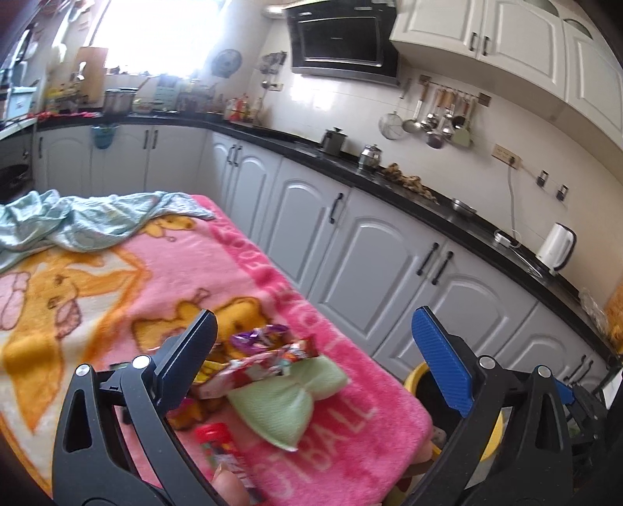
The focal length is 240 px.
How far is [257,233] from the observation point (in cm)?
125.3

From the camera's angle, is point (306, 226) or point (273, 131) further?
point (273, 131)

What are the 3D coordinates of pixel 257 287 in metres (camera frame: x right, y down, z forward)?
(-0.093, 0.068, 0.406)

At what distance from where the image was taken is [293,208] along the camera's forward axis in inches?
41.81

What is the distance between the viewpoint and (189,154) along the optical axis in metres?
1.44

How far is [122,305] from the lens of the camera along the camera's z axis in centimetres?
25.1

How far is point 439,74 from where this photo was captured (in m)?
0.96

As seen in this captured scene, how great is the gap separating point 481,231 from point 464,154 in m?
0.50

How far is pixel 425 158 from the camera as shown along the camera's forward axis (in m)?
1.14

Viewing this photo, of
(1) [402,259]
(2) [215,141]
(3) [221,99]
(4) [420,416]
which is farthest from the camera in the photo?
(3) [221,99]

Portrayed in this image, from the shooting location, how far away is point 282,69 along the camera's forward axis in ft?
5.39

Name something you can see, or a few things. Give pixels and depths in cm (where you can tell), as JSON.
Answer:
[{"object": "light green cloth", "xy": [296, 396], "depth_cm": 21.6}, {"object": "red wrapper", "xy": [217, 443], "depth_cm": 14.5}, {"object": "crumpled light blue cloth", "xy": [78, 222]}, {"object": "pink blanket", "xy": [163, 280], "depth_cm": 33.0}]

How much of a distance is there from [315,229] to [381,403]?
795mm

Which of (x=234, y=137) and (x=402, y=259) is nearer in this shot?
(x=402, y=259)

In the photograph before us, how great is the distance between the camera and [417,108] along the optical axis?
109.6 centimetres

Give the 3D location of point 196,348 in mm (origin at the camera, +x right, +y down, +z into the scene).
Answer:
(-47, 41, 83)

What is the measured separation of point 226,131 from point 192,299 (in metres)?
1.30

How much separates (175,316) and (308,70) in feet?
5.92
